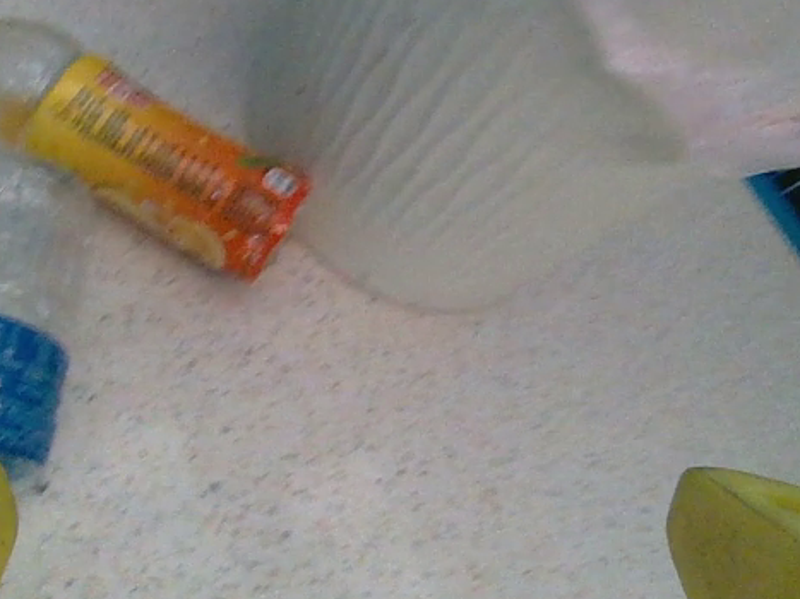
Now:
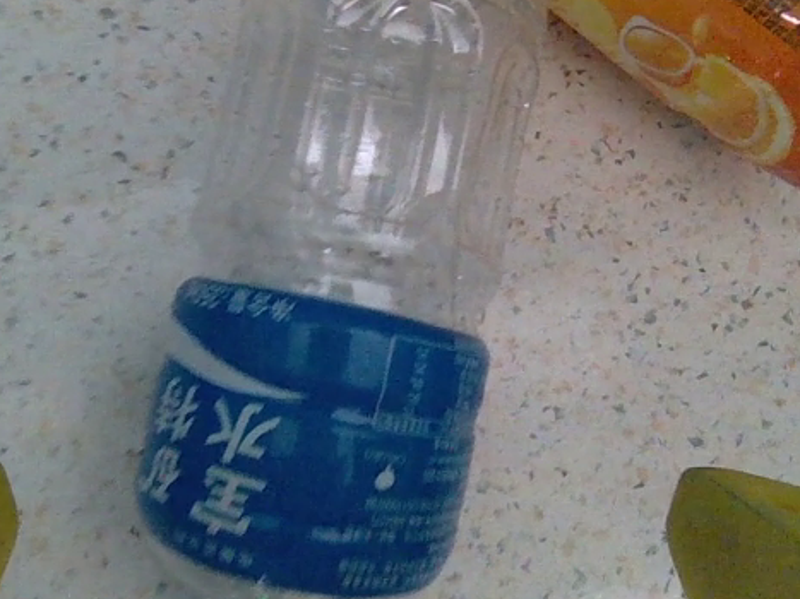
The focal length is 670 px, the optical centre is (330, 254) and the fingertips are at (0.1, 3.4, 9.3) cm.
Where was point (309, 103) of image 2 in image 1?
out of view
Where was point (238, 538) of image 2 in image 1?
out of view
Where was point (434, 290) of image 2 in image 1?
[25, 305]
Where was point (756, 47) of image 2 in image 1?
[193, 210]
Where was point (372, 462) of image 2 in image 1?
out of view
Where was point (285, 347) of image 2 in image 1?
out of view
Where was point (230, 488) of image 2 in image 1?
out of view
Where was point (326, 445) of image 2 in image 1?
out of view
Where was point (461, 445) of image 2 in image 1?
[44, 381]
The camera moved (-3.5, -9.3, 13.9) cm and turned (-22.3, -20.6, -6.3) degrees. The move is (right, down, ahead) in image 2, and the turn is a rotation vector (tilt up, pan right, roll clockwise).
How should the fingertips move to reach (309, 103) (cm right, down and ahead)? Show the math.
Match in image 1: out of view, so can't triangulate
Depth by eye ≈ 11.7 cm
Right of the camera = (x - centre x) * depth / focal length = (309 - 330) * 11.7 / 670 = -0.4 cm
Down from the camera = (y - centre y) * depth / focal length = (103 - 254) * 11.7 / 670 = -2.6 cm
From the fingertips = (right, down, depth) - fingertips = (-0.4, -2.6, 11.7) - (0.1, 3.4, 9.3) = (-0.5, -6.0, 2.4) cm
If I closed now, would that point be between the fingertips? no
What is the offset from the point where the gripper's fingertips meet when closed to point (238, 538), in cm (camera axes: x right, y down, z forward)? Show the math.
Match in image 1: out of view, so can't triangulate
Depth by eye ≈ 10.4 cm
Right of the camera = (x - centre x) * depth / focal length = (238 - 330) * 10.4 / 670 = -1.4 cm
Down from the camera = (y - centre y) * depth / focal length = (538 - 254) * 10.4 / 670 = 4.4 cm
From the fingertips = (right, down, depth) - fingertips = (-1.4, 4.4, 10.4) - (0.1, 3.4, 9.3) = (-1.5, 1.0, 1.1) cm
If I closed now, would that point be between the fingertips? maybe
